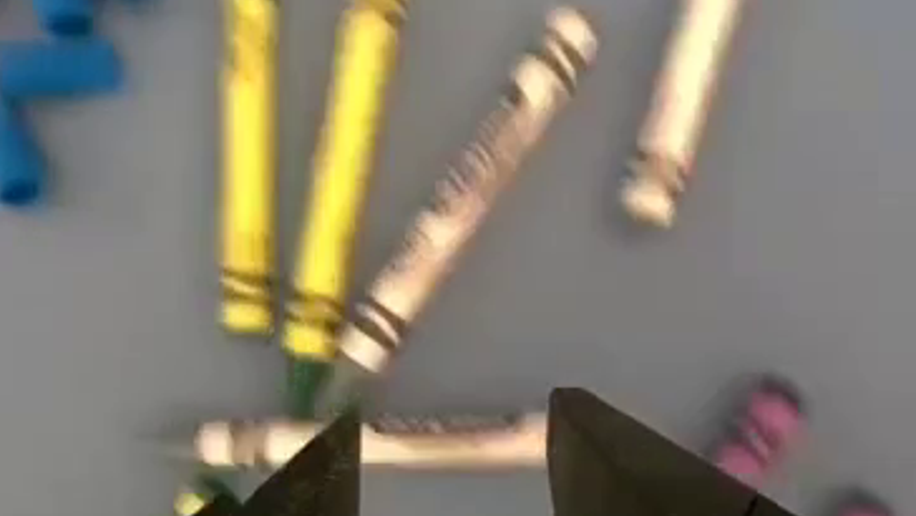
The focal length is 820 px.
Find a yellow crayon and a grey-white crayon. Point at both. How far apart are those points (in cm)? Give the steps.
Yellow crayon: at (373, 13), depth ≈ 15.6 cm
Grey-white crayon: at (547, 71), depth ≈ 15.4 cm
Gap in the image plane ≈ 3.5 cm
Depth gap = 15.6 - 15.4 = 0.2 cm
Distance = sqrt(gap in the image plane^2 + depth gap^2) = sqrt(3.5^2 + 0.2^2) = 3.5 cm
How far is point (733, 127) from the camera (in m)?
0.158
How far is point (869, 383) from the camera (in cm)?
15.4
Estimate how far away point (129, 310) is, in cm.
16.3
